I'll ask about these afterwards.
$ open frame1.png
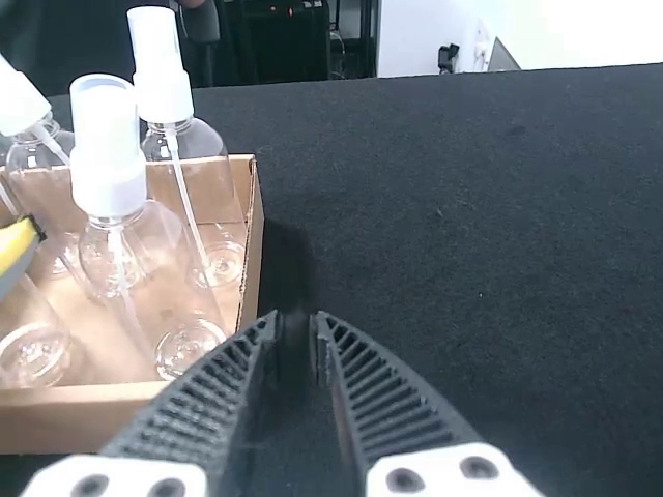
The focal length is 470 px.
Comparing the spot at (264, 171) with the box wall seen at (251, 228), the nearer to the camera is the box wall seen at (251, 228).
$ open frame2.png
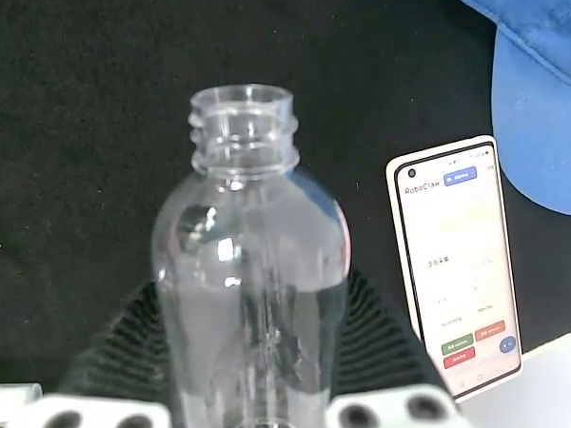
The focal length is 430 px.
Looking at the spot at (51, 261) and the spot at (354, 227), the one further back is the spot at (354, 227).
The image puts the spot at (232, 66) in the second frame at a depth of 0.22 m.
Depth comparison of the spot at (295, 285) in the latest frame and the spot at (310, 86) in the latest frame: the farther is the spot at (310, 86) in the latest frame.
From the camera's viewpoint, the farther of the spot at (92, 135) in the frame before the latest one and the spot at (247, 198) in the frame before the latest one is the spot at (247, 198) in the frame before the latest one.
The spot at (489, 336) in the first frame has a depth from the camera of 0.23 m.
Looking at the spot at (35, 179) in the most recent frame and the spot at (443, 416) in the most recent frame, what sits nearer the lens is the spot at (443, 416) in the most recent frame.
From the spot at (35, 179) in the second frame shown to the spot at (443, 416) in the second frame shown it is 0.19 m.
